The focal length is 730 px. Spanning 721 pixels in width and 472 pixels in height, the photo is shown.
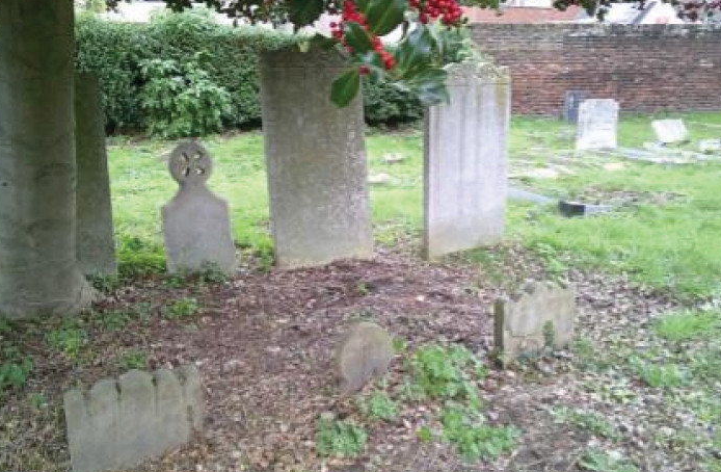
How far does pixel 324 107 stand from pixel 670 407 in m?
3.13

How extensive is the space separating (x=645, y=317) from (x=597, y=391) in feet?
4.31

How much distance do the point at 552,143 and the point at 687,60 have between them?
7057 mm

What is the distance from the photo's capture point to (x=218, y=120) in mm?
12941

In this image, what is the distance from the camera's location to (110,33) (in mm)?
12257

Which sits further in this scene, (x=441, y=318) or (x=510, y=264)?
(x=510, y=264)

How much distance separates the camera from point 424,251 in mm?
6135

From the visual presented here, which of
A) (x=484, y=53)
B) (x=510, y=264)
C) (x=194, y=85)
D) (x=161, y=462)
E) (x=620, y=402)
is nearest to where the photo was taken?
(x=161, y=462)

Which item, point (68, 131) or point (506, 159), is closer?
point (68, 131)

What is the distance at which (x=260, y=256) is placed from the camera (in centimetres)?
602

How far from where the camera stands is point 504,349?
3.94 meters

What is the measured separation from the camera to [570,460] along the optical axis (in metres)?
3.22

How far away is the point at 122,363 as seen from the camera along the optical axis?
3.69 meters

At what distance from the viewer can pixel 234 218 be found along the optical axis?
7.41m

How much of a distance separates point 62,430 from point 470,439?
1785 mm

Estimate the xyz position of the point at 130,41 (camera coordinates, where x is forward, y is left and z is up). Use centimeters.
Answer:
(1245, 401, 340)

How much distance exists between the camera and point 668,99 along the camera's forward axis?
59.4 feet

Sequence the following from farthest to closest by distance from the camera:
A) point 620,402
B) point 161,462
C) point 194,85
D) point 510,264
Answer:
point 194,85 → point 510,264 → point 620,402 → point 161,462

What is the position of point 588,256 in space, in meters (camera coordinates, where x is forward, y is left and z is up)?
(6.21, -1.89, -0.16)

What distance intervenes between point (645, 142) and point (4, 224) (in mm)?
12022

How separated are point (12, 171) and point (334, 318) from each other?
6.58 feet

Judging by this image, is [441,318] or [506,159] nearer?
[441,318]

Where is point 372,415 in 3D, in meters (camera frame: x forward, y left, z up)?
(3.37, -0.05, -0.82)
